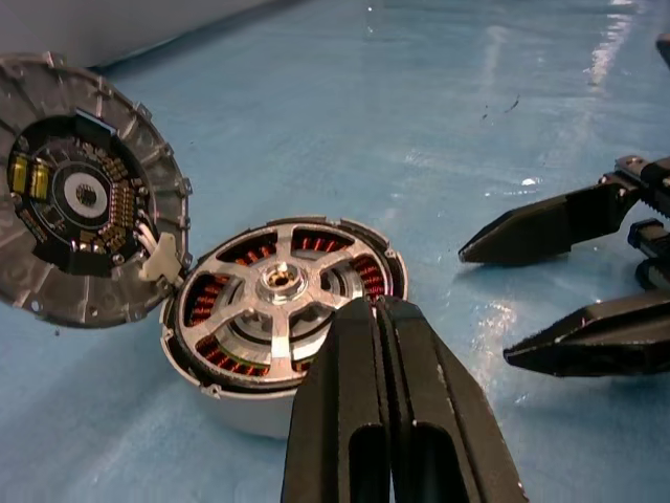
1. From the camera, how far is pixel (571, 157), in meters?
0.273 meters
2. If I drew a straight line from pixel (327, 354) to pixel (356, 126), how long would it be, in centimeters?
28.5 centimeters
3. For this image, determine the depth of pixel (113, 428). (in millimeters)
157 millimeters
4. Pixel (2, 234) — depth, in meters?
0.107 meters
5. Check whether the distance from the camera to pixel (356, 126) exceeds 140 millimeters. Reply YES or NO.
YES
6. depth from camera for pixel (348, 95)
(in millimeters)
380 millimeters
